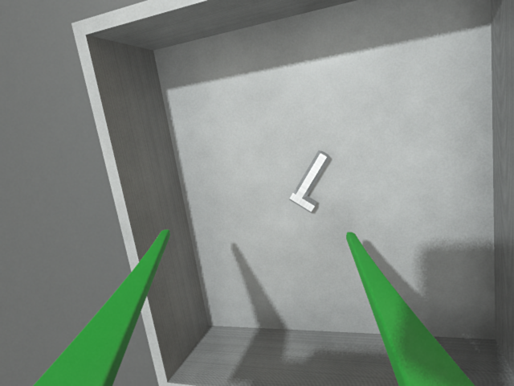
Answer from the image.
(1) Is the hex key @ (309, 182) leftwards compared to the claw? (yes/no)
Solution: no
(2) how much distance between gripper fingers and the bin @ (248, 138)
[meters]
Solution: about 0.066 meters
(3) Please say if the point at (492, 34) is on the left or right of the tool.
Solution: right
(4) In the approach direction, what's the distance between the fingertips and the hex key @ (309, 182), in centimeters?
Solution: about 3.8 centimeters
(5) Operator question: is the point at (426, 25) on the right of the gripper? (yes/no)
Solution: yes
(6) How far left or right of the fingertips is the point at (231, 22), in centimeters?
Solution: 1.4 centimeters to the left
